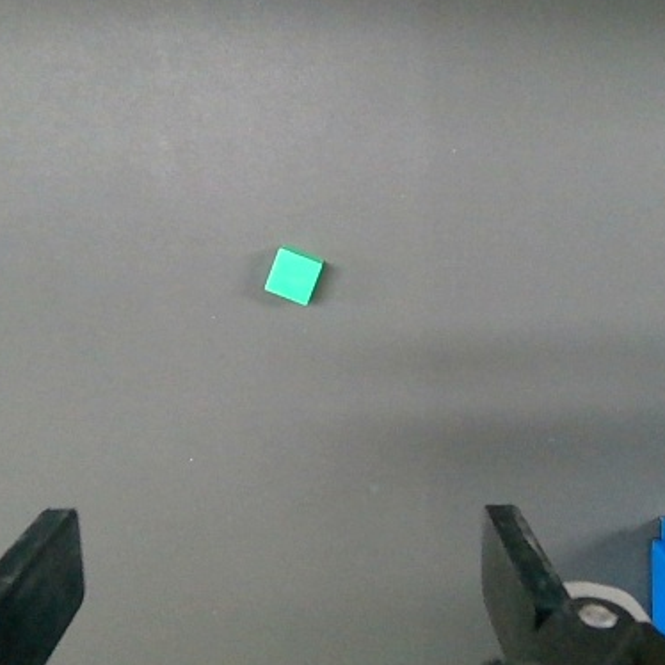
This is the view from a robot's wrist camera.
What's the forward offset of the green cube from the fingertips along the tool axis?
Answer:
390 mm
